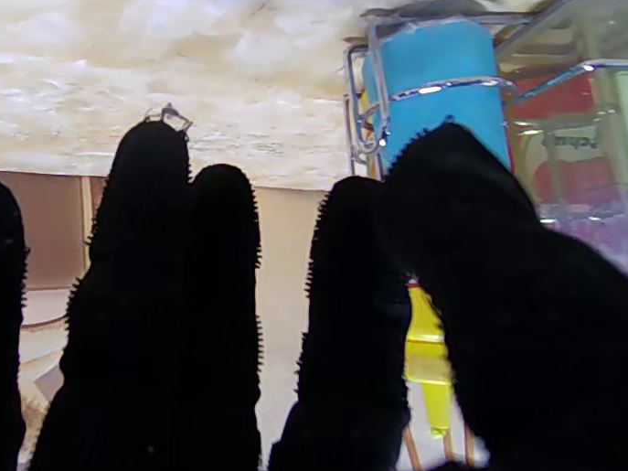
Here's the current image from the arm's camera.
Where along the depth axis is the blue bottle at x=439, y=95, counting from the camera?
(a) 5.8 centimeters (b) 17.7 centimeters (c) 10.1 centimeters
(b) 17.7 centimeters
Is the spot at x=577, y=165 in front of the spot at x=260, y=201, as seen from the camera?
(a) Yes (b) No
(a) Yes
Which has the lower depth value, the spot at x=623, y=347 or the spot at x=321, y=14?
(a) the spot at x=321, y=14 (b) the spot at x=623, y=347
(b) the spot at x=623, y=347
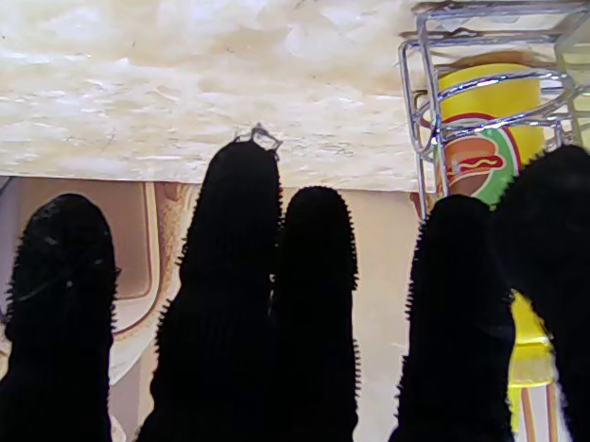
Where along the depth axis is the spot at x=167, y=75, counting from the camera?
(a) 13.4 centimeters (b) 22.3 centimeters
(b) 22.3 centimeters
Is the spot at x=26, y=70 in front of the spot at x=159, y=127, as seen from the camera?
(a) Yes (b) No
(a) Yes
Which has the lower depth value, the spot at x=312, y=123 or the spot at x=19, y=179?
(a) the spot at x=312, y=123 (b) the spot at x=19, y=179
(a) the spot at x=312, y=123
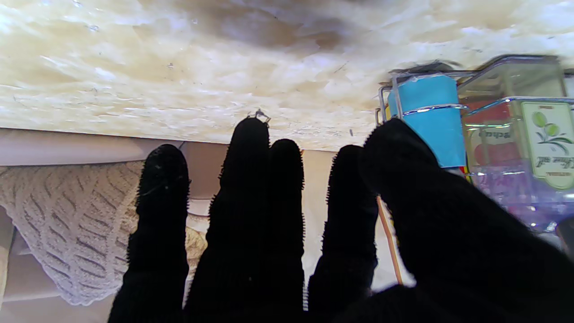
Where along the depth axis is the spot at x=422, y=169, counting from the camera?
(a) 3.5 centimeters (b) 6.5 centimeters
(b) 6.5 centimeters
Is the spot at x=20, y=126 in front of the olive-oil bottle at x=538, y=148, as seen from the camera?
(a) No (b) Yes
(a) No
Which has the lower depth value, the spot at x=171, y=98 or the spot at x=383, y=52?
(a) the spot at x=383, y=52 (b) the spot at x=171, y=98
(a) the spot at x=383, y=52
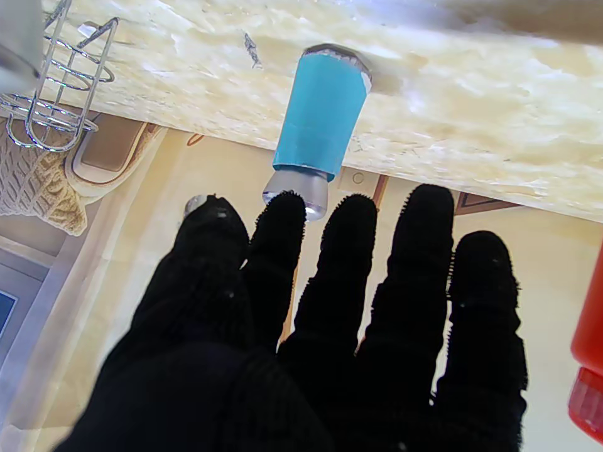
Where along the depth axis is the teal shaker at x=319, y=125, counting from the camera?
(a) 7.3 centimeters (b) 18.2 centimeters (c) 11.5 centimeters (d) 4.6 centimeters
(b) 18.2 centimeters
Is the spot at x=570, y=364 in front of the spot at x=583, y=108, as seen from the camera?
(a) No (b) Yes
(a) No
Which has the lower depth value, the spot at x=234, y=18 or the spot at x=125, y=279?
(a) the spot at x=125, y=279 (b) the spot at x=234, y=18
(b) the spot at x=234, y=18
